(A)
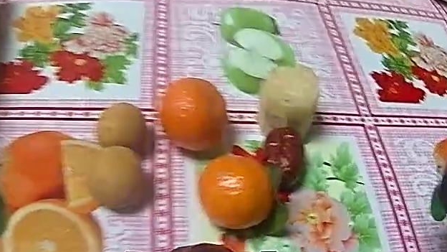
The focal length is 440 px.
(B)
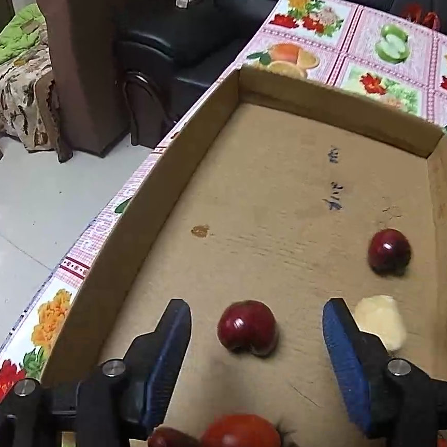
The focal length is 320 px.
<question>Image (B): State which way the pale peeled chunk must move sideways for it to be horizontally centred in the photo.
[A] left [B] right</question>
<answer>A</answer>
